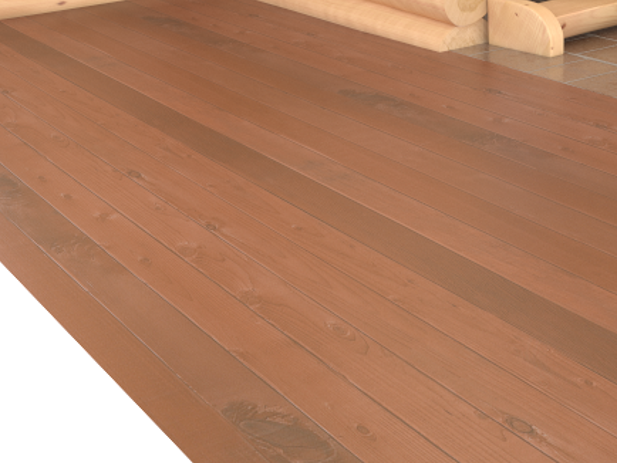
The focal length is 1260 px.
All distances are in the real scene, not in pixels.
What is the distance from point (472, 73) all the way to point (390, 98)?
0.61m

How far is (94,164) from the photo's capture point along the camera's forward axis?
5623 millimetres

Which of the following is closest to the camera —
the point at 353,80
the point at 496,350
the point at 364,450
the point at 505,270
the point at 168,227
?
the point at 364,450

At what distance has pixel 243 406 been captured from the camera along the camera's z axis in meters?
3.46

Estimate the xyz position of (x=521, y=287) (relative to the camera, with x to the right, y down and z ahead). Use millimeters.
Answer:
(687, 181, 4059)

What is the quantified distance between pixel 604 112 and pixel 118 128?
7.60 feet

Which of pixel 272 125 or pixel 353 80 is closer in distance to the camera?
pixel 272 125

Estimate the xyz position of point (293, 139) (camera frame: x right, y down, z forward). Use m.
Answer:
(-0.07, -0.42, 5.75)

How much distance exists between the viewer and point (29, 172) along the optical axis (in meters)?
5.58

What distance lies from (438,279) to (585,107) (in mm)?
2089

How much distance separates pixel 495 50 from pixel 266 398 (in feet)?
13.3

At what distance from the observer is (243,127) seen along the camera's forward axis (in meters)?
6.00

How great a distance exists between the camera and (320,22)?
814cm

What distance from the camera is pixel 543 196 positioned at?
4828 mm

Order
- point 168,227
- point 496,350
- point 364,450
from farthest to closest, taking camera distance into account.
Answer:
1. point 168,227
2. point 496,350
3. point 364,450

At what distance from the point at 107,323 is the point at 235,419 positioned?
0.81 metres

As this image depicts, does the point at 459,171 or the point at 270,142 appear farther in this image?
the point at 270,142

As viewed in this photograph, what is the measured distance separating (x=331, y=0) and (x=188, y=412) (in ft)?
16.8

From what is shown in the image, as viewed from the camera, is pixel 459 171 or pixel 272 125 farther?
pixel 272 125

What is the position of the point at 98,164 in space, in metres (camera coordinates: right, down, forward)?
(-0.93, -0.30, 5.62)

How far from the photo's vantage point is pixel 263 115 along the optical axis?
617 centimetres

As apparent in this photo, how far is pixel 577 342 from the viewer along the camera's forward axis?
3.67 metres

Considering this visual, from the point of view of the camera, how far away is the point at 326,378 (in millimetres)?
3579
